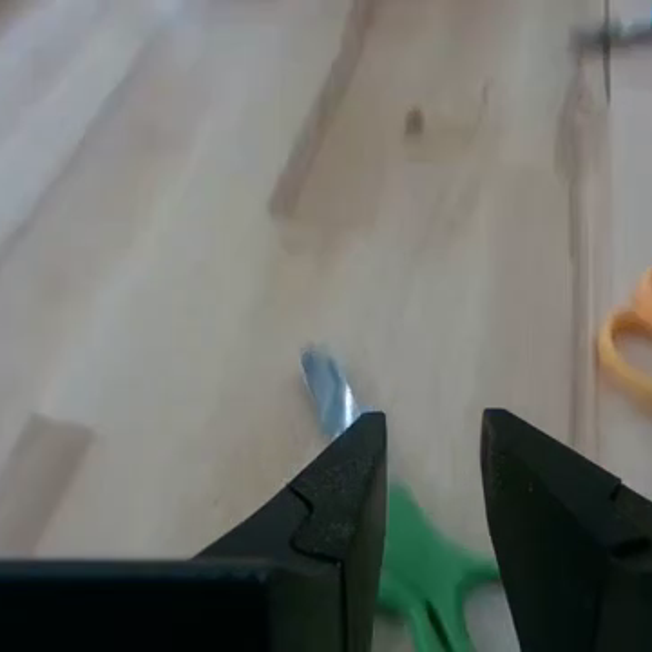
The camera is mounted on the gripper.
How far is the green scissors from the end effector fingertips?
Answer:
0.058 m.
